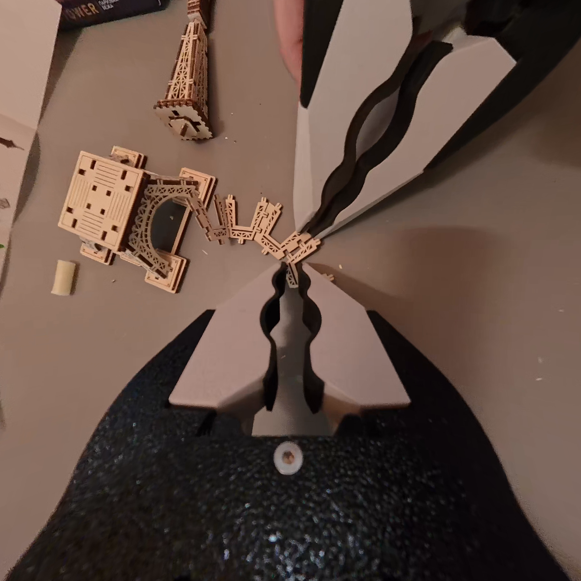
Depth of point (48,464) from the viewer? No need to be exact.
=> Point (48,464) lies at roughly 19 cm from the camera.
So how far away from us is point (485,235) in this picture? No need to be exact.
=> The depth of point (485,235) is 14 cm.
Tell me the distance from the viewpoint to point (402,16). No need to be exact.
=> From where the picture was taken, point (402,16) is about 7 cm away.
Camera-to-point (57,181) range? No need to be exact.
=> From the lens, point (57,181) is about 19 cm away.
Distance of point (128,198) from the lens? No need to be exact.
=> From the lens, point (128,198) is about 13 cm away.
Camera-to-point (342,183) range? No need to be exact.
=> Measured from the camera, point (342,183) is 15 cm away.
Estimate the distance from the camera to point (505,285). No need to be exact.
=> The distance from the camera to point (505,285) comes out to 13 cm.
What is the Euclidean distance between point (505,285) and point (402,16)? No need to be exact.
=> The distance from point (505,285) to point (402,16) is 13 cm.
